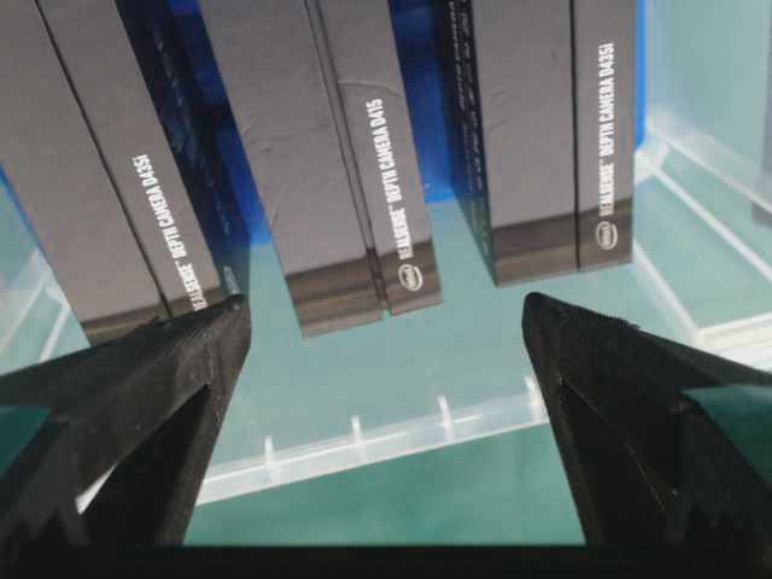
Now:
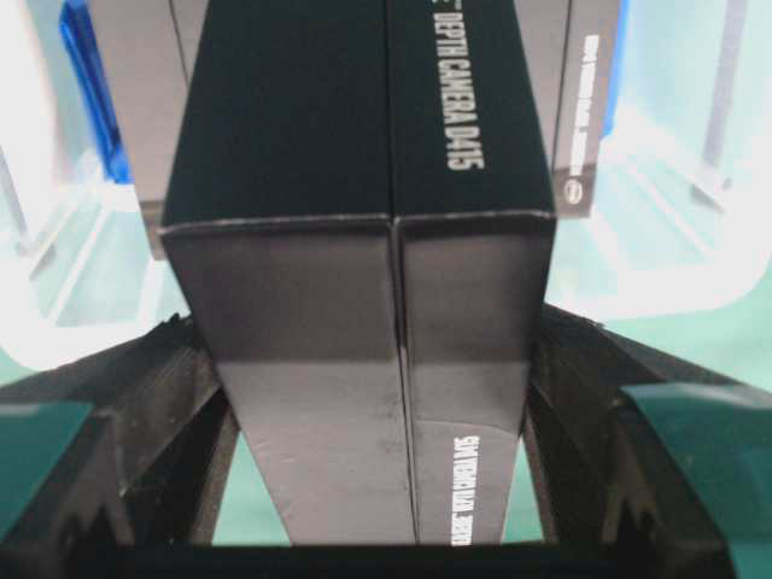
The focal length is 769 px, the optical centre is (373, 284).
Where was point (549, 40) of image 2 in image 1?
[551, 58]
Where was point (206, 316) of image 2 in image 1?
moved
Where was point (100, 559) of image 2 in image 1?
on the gripper
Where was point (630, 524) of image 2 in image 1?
on the gripper
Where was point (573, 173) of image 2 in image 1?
[604, 213]
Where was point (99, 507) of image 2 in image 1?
on the gripper
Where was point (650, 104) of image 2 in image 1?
[685, 106]
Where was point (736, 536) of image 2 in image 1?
on the gripper
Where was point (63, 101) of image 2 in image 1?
out of view
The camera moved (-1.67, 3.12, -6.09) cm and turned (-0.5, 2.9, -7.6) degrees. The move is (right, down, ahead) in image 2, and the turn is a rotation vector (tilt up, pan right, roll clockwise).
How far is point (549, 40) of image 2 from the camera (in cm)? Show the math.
Match in image 1: (551, 58)
Lens distortion: small
Without the rotation = (551, 58) rotated by (0.5, -2.9, 7.6) degrees = (539, 76)
Shift in y = 76 − 40 = 36 px
Pixels from centre = 76 − 284 = -208 px
Depth = (focal length × move down − pixels from centre × move ahead) ÷ shift = (769 × 3.12 − (-208) × (-6.09)) ÷ 36 = (2399.28 − 1266.72) ÷ 36 = 1132.56 ÷ 36 = 31.5 cm
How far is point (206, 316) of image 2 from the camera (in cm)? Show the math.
Match in image 1: it moved, so can't triangulate
Depth ≈ 11.1 cm
